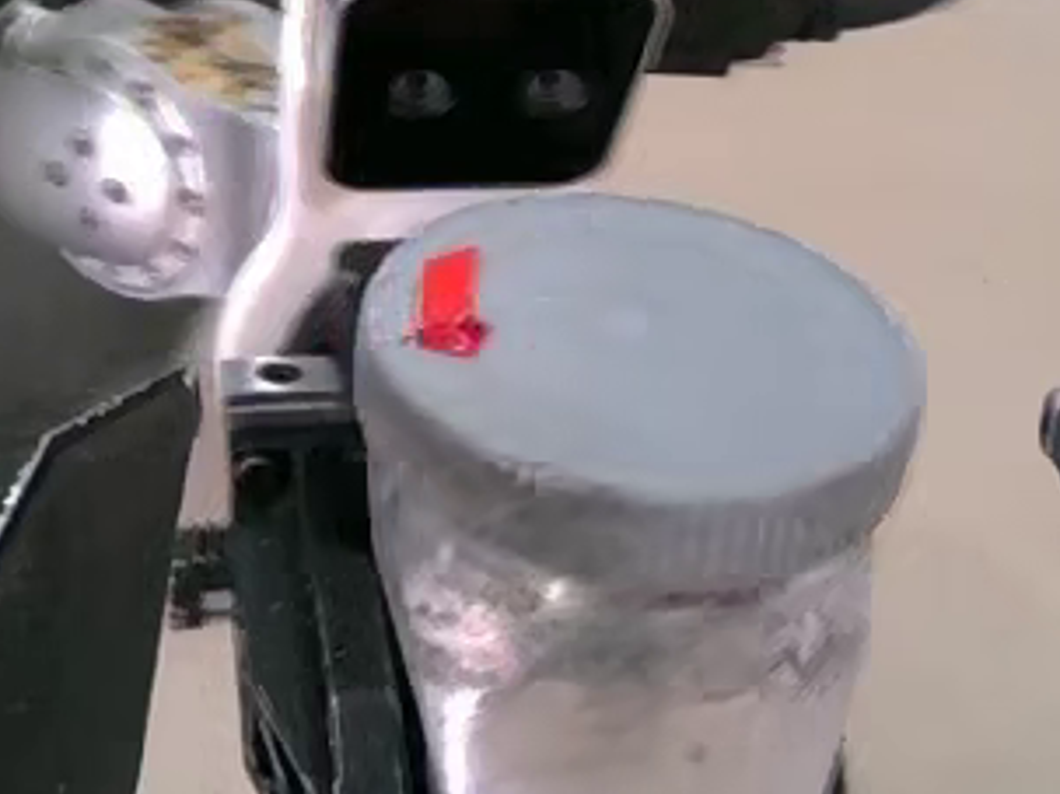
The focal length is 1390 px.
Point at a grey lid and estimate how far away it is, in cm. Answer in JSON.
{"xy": [687, 407], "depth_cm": 10.6}
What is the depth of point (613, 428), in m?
0.103
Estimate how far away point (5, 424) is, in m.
0.079
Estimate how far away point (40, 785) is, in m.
0.069
